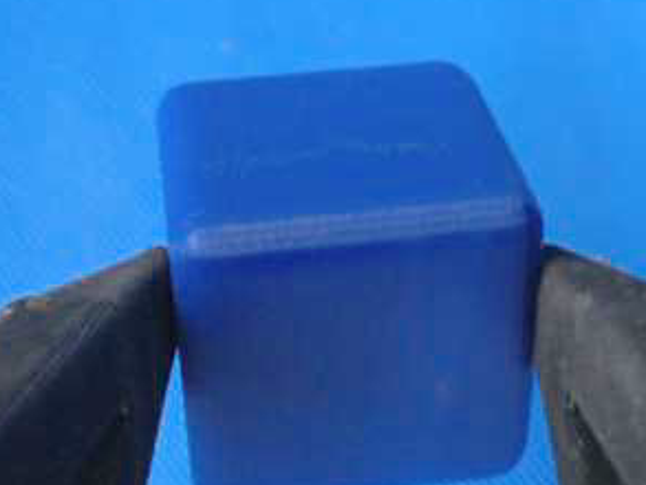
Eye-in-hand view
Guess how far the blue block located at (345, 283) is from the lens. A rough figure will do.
5 inches.
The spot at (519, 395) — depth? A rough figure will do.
6 inches.
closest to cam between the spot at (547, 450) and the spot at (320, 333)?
The spot at (320, 333).
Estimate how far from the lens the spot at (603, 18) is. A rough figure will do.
10 inches.
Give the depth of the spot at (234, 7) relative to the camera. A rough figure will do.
10 inches.
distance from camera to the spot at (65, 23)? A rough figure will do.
10 inches.
